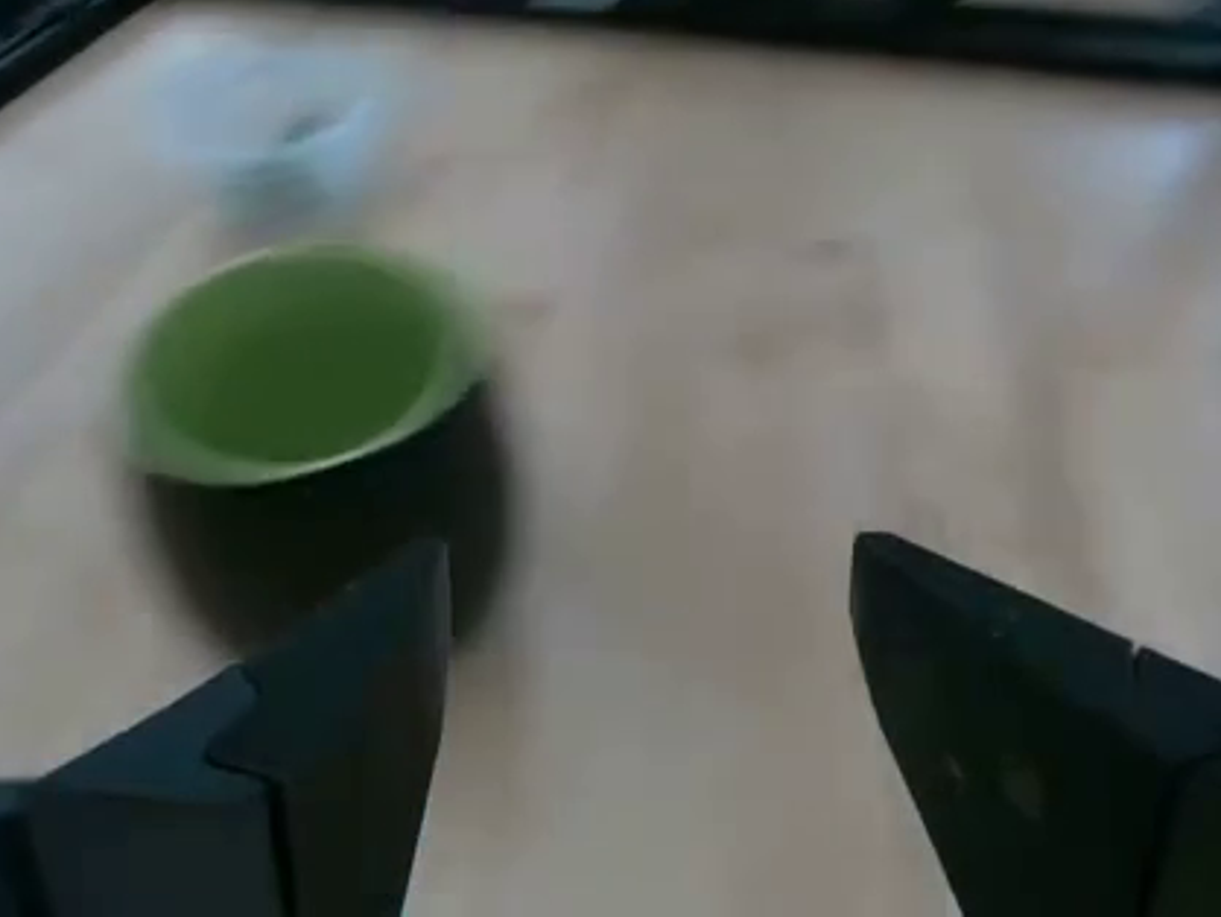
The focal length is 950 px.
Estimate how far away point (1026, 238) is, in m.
0.443
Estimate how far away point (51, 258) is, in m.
0.430
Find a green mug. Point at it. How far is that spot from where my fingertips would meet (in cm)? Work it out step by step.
Where the fingertips would meet: pixel (645, 566), depth: about 11.0 cm
Green mug: pixel (311, 419), depth: about 27.0 cm
Forward = object depth - fingertip depth = 27.0 - 11.0 = 16.0 cm
Right of the fingertips: about -8.0 cm
Down from the fingertips: about -1.4 cm
Distance = sqrt(forward^2 + right^2 + down^2) = sqrt(16.0^2 + (-8.0)^2 + (-1.4)^2) = 17.9 cm
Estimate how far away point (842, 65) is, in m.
0.576
